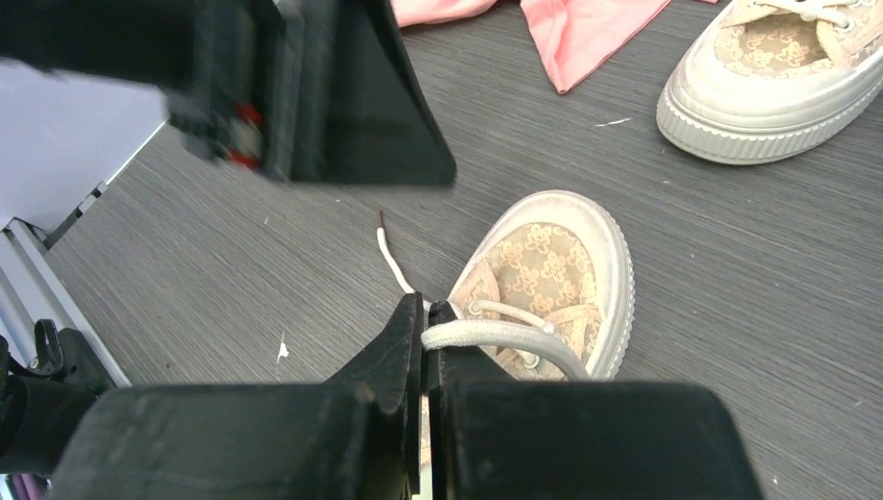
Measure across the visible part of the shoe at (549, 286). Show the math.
True span ≈ 9.4 cm
Edge pixels: (468, 260), (633, 314)
Span in pixels = √((633 - 468)² + (314 - 260)²) = 174 px
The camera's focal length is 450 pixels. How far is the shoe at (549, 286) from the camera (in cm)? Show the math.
Distance from the camera = focal length · true span / span in pixels = 450 · 9.4 / 174 = 24.3 cm
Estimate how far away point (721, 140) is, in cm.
26.0
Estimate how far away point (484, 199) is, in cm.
33.0
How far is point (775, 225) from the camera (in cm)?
26.1
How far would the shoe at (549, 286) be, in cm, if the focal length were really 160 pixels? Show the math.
Distance from the camera = focal length · true span / span in pixels = 160 · 9.4 / 174 = 8.6 cm
